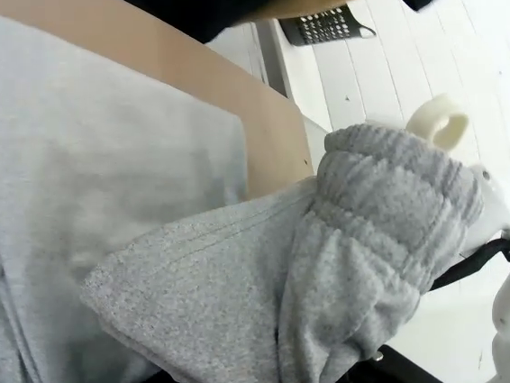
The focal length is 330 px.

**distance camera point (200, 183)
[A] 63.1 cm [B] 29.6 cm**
B

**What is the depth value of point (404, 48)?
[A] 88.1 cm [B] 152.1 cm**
B

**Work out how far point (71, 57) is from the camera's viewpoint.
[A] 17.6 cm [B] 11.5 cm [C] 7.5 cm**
A

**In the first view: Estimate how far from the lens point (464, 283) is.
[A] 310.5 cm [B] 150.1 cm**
B

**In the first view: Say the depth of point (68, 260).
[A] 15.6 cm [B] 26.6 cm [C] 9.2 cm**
A

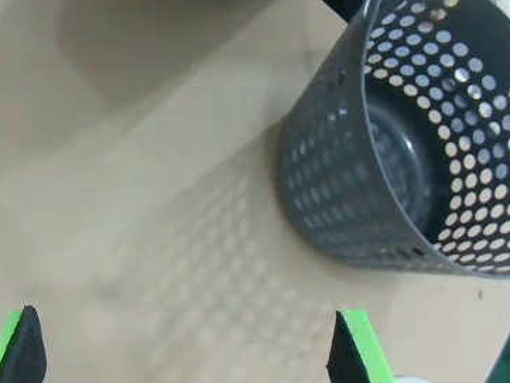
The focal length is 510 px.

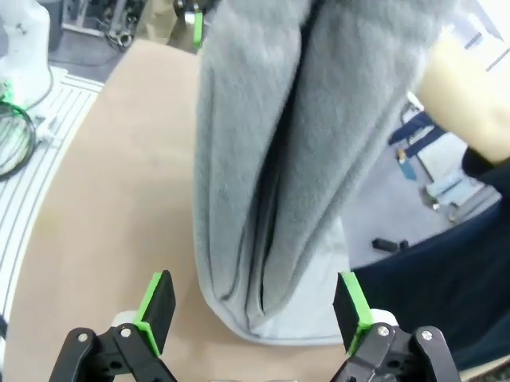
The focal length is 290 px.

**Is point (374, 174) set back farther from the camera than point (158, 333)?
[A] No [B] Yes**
B

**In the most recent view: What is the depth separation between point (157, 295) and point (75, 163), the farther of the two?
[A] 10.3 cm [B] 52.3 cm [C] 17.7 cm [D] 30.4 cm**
D

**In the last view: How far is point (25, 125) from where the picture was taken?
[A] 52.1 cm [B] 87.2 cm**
A

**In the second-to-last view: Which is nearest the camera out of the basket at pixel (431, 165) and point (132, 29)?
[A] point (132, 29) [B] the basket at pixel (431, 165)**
A

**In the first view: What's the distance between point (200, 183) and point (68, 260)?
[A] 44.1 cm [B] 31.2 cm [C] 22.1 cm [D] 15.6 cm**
D

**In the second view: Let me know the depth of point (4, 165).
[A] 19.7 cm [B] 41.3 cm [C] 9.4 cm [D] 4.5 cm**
B

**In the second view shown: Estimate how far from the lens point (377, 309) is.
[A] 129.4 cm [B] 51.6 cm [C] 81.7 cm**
B

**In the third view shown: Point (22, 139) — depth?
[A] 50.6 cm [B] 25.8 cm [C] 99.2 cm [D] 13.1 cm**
A

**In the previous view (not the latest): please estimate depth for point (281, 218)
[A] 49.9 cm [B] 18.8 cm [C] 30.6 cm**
A

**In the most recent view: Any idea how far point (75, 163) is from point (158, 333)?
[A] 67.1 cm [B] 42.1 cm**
B

